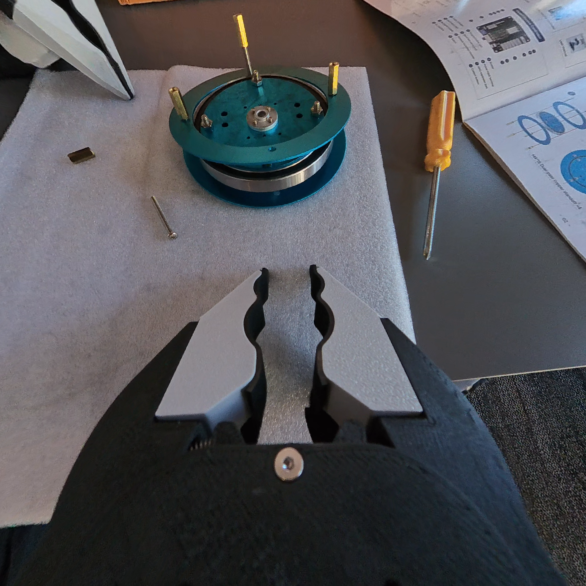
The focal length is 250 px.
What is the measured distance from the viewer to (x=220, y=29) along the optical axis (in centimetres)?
23.5

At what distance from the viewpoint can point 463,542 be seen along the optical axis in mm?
41

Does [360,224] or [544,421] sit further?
[544,421]

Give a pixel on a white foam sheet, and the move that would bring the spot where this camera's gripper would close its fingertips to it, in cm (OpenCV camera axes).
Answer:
(95, 285), offset (-11.9, 0.9, -0.3)

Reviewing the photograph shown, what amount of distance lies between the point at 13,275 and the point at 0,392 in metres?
0.069

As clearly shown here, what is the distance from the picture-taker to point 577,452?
725 millimetres

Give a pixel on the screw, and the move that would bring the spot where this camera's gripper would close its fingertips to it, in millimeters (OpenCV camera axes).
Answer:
[163,217], offset (-83, -36, 8)

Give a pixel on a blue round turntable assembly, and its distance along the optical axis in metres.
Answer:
(260,139), 0.153 metres

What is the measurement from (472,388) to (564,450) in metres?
0.286

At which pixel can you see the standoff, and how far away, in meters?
(81, 155), 0.177 meters

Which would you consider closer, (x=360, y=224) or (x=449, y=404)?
(x=449, y=404)

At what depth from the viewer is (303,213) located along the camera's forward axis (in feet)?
0.548

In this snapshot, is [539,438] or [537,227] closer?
[537,227]

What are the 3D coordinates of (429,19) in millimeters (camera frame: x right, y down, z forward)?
(119, -239, 215)

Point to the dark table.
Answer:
(475, 285)

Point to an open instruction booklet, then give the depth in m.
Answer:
[523,95], 0.204 m

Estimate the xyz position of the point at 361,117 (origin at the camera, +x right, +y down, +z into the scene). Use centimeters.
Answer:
(5.5, -14.0, 19.7)

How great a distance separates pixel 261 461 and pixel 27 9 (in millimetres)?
275

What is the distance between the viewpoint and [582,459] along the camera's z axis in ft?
2.362

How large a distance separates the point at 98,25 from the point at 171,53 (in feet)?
0.196

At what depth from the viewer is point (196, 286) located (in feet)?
0.493

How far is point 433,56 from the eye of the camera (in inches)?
8.73

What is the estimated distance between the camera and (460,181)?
0.180 meters
